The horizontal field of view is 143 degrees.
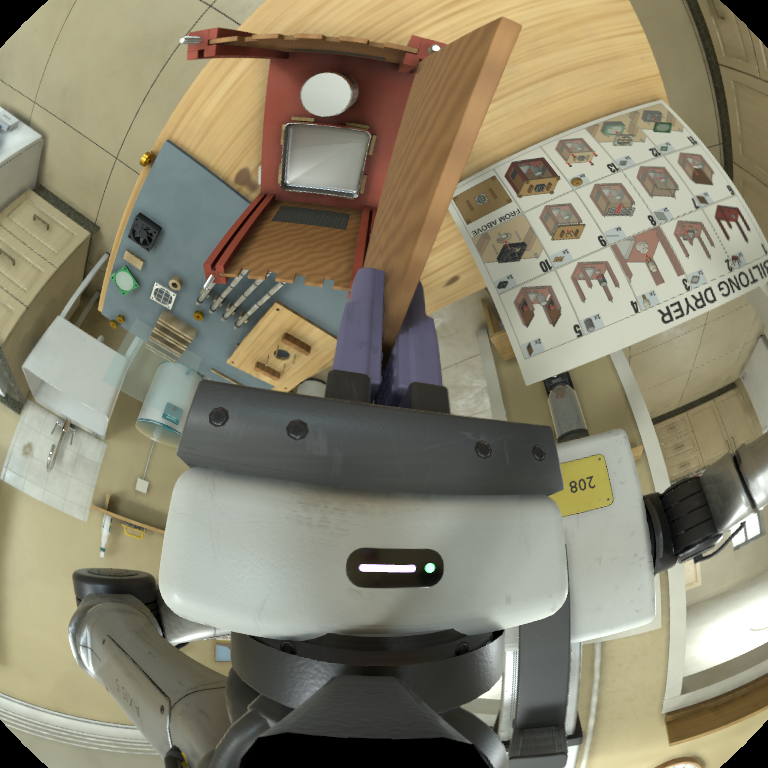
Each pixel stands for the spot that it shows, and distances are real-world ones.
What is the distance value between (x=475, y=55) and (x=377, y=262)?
11.9 centimetres

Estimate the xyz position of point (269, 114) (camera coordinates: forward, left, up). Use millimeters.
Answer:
(266, 146, 344)

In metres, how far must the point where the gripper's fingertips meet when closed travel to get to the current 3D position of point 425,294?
0.47

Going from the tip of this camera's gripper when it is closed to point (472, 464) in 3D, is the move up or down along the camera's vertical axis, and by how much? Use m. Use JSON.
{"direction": "down", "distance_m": 0.052}

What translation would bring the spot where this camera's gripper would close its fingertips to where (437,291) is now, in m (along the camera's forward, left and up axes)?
(0.431, -0.103, 0.142)

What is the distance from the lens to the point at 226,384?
64 mm

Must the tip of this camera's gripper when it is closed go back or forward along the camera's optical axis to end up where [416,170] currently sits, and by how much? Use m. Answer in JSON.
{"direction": "back", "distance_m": 0.049}

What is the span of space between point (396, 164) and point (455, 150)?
0.406 ft

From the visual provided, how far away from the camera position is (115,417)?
146.3cm

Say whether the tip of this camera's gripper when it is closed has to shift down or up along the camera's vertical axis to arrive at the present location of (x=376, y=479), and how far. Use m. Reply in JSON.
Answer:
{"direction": "down", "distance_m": 0.052}

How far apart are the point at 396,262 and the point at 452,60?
0.07m

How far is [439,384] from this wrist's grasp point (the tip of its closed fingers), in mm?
55

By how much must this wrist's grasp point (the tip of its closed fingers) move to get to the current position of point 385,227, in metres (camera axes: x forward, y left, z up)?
(0.013, -0.002, 0.045)

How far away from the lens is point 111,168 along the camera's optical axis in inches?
31.04

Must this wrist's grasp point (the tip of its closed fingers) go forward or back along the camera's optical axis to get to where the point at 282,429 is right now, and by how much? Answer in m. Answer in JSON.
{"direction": "back", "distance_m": 0.065}

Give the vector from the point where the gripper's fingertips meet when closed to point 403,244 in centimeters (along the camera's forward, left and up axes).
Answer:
(-4.5, -0.7, 0.7)

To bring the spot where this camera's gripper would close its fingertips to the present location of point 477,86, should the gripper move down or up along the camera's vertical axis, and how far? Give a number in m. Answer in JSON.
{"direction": "up", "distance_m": 0.020}

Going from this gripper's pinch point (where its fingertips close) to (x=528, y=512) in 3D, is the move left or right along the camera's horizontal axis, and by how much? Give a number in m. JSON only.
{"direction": "right", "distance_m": 0.036}

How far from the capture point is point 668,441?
258.1 cm

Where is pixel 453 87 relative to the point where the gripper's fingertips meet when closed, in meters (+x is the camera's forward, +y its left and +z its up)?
(-0.080, -0.018, 0.036)
